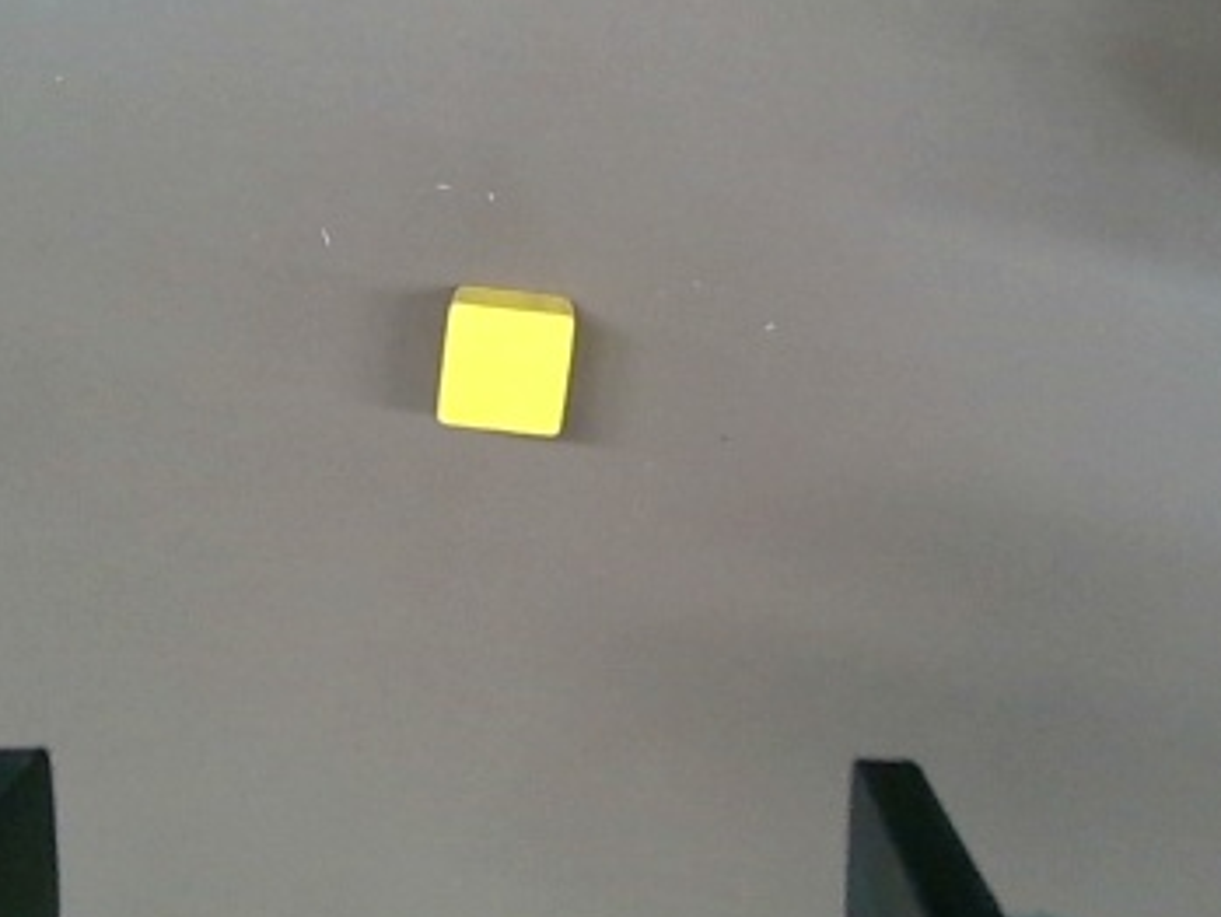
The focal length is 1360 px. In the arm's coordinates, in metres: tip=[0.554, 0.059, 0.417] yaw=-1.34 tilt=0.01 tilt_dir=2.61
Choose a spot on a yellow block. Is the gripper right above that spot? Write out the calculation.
Yellow block: pixel (512, 344)
Spot straight below the gripper: (526, 333)
Gap right in the picture ≈ -0.005 m
Gap up in the picture ≈ -0.004 m
Picture right, in the arm's axes = (cos(yaw), sin(yaw)) = (cos(-1.34), sin(-1.34)) = (0.229, -0.973)
Picture up, in the arm's axes = (-sin(yaw), cos(yaw)) = (0.973, 0.229)
Move = gap right · picture right + gap up · picture up = -0.005 · (0.229, -0.973) + (-0.004) · (0.973, 0.229) = (-0.005, 0.004) m
New position = tip + move = (0.554, 0.059) + (-0.005, 0.004) = (0.549, 0.063) m
Distance to move = √((-0.005)² + 0.004²) = 0.006 m
Lined up (within 0.02 m)? 0.006 < 0.02, so yes
